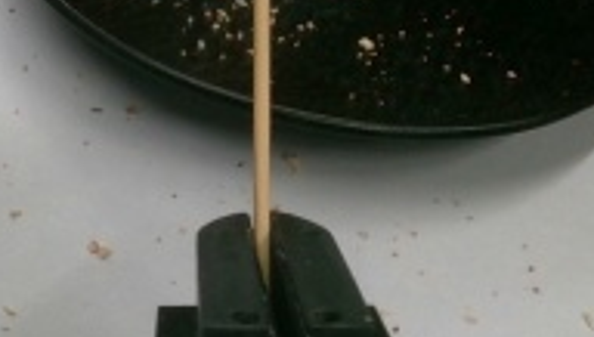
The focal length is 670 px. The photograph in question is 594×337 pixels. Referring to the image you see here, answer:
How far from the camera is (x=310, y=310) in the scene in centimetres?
7.8

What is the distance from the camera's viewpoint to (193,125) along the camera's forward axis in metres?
0.182

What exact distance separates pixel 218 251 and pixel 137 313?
56mm

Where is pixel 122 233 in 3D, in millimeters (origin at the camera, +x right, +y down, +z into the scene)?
(-41, 15, 153)

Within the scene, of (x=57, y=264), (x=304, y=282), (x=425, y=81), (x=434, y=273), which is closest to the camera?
(x=304, y=282)

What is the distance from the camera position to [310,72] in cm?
18.5

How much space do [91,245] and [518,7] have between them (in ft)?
0.515

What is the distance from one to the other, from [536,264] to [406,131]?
0.049 m

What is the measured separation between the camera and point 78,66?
18.7 cm

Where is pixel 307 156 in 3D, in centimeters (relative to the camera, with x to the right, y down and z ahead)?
(0.2, -0.3, 18.3)

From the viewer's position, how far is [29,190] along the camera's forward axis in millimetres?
155

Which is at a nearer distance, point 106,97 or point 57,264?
point 57,264

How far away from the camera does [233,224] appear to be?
0.343 feet

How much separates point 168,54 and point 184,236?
0.149 feet

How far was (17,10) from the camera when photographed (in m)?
0.197

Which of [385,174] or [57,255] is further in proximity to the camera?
[385,174]

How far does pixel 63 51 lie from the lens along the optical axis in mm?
190
